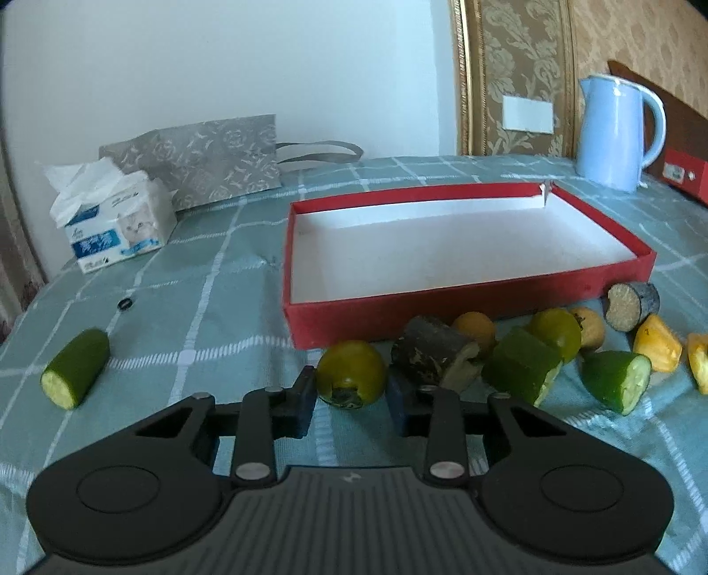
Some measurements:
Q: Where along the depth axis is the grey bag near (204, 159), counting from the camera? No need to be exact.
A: That's 43 cm.
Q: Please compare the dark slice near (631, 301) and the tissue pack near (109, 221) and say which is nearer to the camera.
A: The dark slice is the nearer one.
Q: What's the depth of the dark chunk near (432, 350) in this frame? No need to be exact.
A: 15 cm from the camera.
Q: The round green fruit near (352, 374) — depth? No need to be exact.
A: I'd say 14 cm.
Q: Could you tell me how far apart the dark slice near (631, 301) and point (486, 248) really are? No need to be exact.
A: Around 14 cm.
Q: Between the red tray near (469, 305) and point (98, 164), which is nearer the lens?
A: The nearer one is the red tray near (469, 305).
